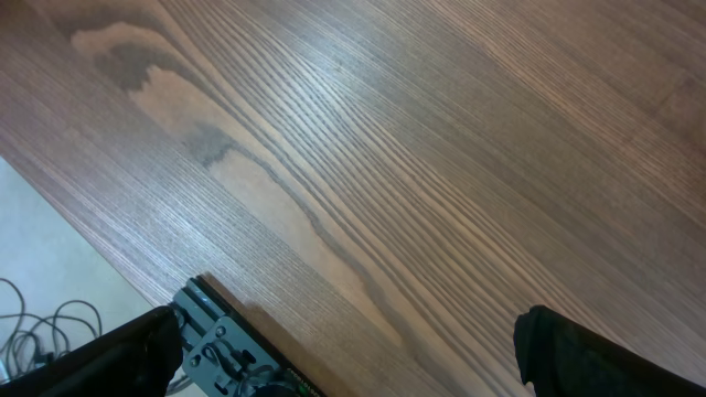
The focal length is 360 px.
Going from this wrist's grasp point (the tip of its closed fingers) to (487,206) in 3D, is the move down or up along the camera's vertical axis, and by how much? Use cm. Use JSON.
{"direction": "up", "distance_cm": 2.7}

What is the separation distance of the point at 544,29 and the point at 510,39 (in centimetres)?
3.4

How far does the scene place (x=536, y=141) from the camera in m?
0.343

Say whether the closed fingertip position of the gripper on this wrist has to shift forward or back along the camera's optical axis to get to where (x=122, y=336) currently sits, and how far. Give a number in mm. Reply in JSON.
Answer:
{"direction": "back", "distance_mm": 20}

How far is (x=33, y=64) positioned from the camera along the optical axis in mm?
395

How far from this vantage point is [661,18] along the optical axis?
1.120ft

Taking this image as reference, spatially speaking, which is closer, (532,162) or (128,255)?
(532,162)

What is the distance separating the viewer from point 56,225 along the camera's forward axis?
0.379 m

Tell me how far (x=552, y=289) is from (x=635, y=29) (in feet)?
0.866

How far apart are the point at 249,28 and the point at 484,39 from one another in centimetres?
24.2

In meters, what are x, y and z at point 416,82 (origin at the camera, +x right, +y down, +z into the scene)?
(0.061, -0.117, 0.357)

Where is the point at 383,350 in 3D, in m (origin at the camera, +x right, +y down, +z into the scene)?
(0.027, 0.144, 0.342)

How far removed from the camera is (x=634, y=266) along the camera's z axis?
0.328 m

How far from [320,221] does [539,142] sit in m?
0.226

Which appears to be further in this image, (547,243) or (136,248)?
(136,248)

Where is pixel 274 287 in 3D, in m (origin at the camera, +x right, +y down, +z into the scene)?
(-0.080, 0.087, 0.355)

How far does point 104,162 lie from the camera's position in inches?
14.96

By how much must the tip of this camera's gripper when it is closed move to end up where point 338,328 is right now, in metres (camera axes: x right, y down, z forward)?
(-0.015, 0.091, 0.252)

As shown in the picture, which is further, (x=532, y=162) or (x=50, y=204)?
(x=50, y=204)

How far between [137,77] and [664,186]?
0.541 m

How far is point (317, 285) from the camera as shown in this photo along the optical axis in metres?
0.352

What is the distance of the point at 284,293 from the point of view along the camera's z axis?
1.161 feet

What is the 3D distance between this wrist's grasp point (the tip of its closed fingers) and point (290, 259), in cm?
26.9

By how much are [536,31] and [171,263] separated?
43.5cm

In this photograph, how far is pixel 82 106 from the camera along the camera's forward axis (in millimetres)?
387
